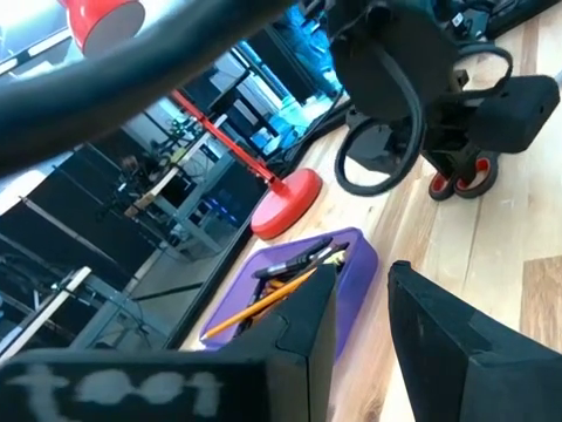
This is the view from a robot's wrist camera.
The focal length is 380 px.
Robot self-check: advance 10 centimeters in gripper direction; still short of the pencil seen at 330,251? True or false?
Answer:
true
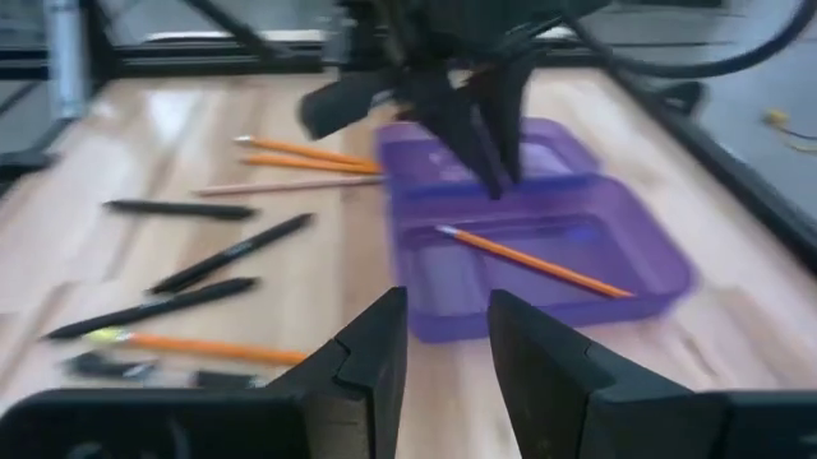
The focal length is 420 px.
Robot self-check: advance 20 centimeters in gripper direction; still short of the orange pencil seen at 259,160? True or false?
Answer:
true
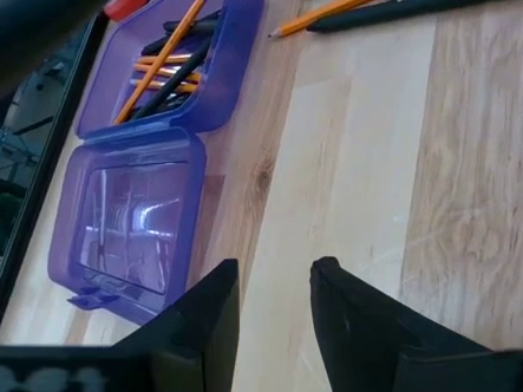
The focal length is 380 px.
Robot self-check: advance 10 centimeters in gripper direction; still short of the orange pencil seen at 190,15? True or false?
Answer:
true
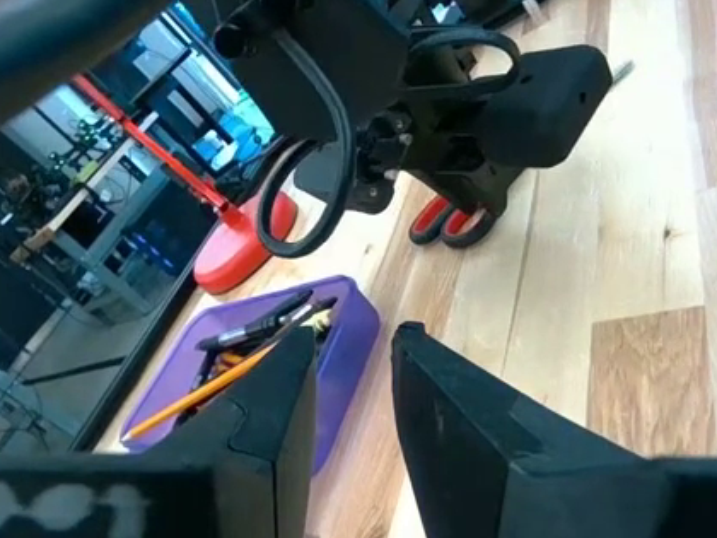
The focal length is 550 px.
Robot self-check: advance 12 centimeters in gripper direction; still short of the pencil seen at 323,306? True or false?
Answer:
true
